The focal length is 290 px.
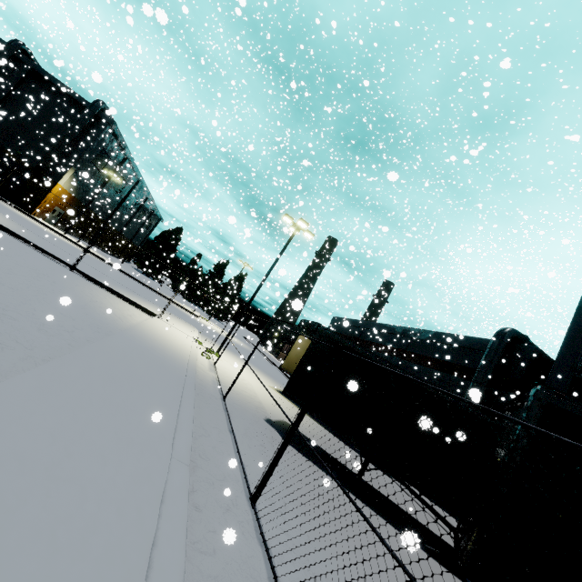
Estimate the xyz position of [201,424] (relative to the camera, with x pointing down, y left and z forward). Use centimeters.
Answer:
(314, 211, 686)

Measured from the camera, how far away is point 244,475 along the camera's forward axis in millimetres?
5664

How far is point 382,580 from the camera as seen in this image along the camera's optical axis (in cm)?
530

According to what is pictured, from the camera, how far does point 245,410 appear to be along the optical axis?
10.1 meters

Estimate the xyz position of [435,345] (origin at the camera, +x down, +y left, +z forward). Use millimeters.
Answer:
(4895, -13041, 26328)

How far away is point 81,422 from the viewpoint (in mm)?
4078

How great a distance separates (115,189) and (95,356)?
55763mm

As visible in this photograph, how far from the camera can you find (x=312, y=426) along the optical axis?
14914mm

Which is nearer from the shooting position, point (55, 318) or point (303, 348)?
point (55, 318)

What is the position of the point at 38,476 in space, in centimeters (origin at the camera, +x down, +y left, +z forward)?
(185, 252, 291)

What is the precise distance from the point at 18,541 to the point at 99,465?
125 cm

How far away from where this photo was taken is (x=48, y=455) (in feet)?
10.6

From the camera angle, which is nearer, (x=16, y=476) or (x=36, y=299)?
(x=16, y=476)

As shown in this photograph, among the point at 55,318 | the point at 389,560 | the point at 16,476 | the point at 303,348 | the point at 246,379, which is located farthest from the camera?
the point at 303,348

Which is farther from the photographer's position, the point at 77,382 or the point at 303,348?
the point at 303,348

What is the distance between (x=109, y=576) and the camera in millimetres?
2420

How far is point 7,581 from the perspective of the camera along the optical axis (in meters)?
2.01

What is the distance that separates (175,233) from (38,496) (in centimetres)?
7943

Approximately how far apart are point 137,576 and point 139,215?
79.1m

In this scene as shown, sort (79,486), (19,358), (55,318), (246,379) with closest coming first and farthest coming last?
(79,486) → (19,358) → (55,318) → (246,379)

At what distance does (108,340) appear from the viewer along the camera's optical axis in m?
8.10

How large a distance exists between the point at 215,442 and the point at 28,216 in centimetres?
4049

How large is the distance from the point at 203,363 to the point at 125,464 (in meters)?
9.84
